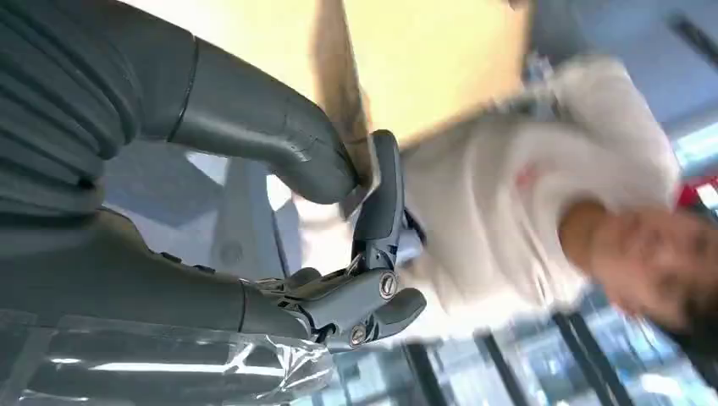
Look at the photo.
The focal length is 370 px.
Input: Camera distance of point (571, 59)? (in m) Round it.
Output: Approximately 0.59 m
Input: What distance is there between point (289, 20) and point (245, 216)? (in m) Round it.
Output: Approximately 1.07 m
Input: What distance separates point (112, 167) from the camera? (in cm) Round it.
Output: Approximately 143 cm
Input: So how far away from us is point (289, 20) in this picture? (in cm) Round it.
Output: Approximately 39 cm
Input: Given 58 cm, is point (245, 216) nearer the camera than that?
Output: Nope
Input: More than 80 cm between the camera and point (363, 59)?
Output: Nope
